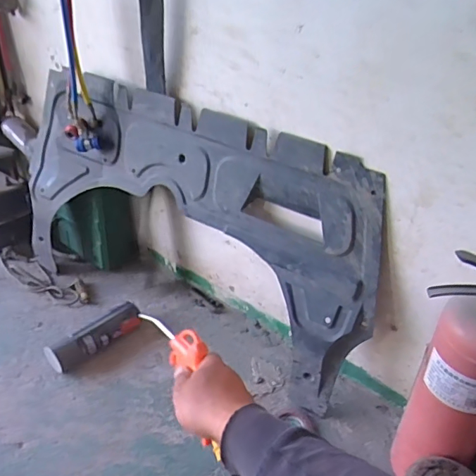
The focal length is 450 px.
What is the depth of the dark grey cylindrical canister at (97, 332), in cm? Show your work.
Edges: (49, 363), (139, 310)
Real size ≈ 22.9 cm
Apparent size = √((139 - 49)² + (363 - 310)²) = 104 px
Distance = focal length · real size / apparent size = 450 · 22.9 / 104 = 99.1 cm
